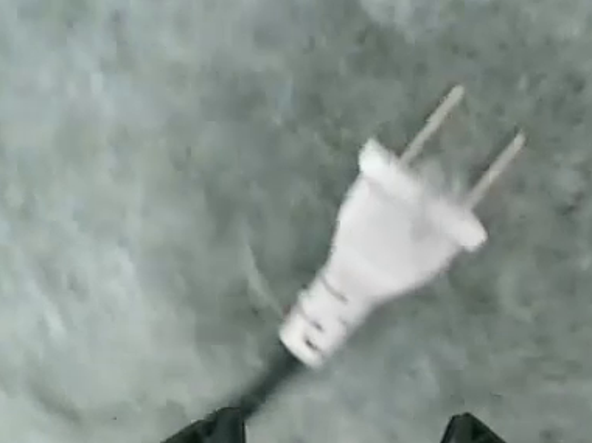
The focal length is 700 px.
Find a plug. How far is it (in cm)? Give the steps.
Location: (403, 230)
Opposite edges: (340, 206), (454, 257)
Size in pixels = sqrt((454 - 340)^2 + (257 - 206)^2) = 125 px
Actual size ≈ 2.2 cm
Depth = focal length * actual size / size in pixels = 700 * 2.2 / 125 = 12.3 cm
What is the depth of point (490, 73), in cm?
11.8
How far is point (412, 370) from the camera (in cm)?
13.2
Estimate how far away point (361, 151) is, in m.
0.124
